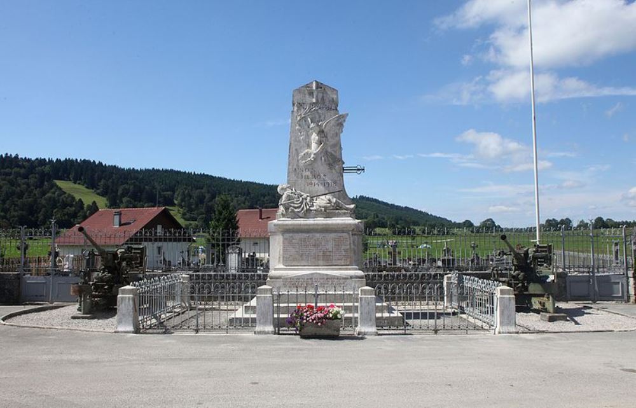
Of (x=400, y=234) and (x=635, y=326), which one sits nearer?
(x=635, y=326)

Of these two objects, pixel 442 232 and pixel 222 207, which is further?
pixel 222 207

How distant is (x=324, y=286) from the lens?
13852 mm

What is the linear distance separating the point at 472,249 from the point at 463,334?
29.5 feet

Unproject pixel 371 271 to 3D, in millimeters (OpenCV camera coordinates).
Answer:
(1984, 2519, 19547)

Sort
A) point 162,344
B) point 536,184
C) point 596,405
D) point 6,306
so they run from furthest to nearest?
point 536,184 > point 6,306 > point 162,344 > point 596,405

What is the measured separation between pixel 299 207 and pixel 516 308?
6.87m

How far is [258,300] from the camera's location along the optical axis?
11.0 meters

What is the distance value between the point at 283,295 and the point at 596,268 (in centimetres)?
1345

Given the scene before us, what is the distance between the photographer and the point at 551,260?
51.0ft

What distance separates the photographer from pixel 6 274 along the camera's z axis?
18266mm

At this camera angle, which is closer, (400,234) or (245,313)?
(245,313)

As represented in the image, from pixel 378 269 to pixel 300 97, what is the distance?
314 inches

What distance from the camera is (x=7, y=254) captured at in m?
22.0

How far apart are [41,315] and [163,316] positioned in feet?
12.5

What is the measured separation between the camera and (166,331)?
36.9ft

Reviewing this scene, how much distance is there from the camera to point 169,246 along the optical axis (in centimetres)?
3691

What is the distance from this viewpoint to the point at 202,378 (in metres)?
7.25

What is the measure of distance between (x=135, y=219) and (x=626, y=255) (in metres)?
39.5

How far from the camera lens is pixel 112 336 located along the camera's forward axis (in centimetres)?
1078

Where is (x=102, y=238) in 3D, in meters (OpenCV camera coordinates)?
(-14.56, 2.32, 35.38)

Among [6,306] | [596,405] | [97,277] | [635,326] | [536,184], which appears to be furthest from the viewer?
[536,184]

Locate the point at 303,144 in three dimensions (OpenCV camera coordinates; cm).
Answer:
(-44, -173, 1534)
